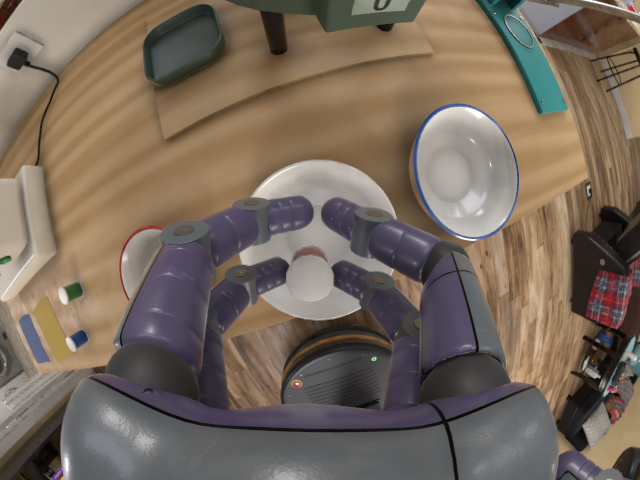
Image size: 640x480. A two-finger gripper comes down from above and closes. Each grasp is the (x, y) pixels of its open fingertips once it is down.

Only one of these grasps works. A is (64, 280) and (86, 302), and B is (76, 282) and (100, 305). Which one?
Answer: A

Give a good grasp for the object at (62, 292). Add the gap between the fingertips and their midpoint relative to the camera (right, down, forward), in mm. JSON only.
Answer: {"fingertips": [[70, 277], [80, 304]], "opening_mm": 50, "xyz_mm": [-415, 86, 258]}

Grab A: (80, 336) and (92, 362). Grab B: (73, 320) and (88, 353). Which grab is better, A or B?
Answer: B

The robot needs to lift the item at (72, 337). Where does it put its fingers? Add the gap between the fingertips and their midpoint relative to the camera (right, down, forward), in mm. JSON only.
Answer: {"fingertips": [[74, 325], [87, 349]], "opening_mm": 50, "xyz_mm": [-443, 180, 270]}

